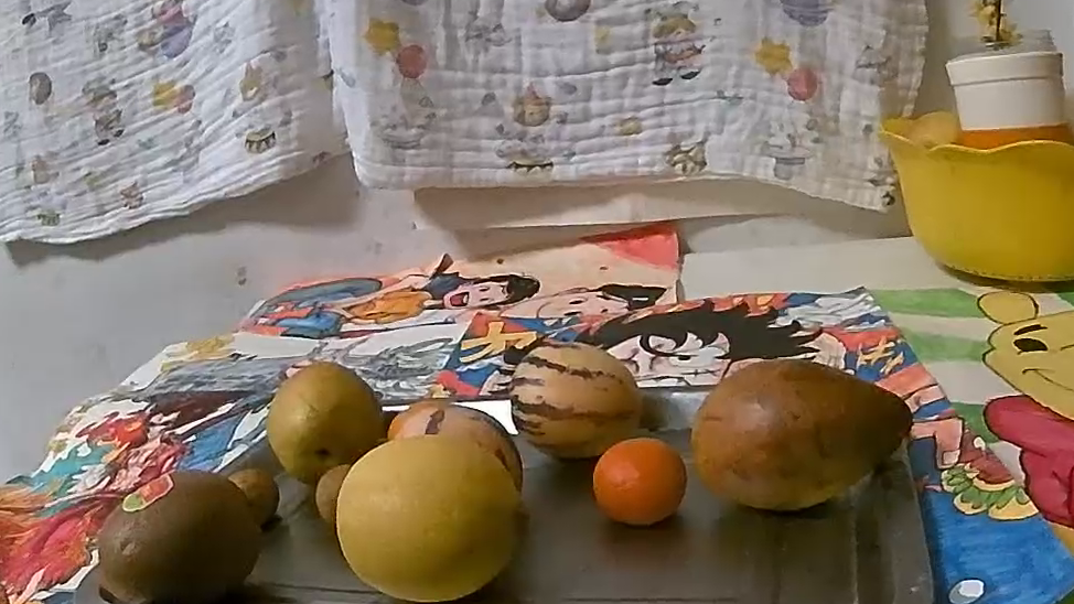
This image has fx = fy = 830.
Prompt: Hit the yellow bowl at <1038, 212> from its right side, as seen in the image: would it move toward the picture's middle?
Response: yes

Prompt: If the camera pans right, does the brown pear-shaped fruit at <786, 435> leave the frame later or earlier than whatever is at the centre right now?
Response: later

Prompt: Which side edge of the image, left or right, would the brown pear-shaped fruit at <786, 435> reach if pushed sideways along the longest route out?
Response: left

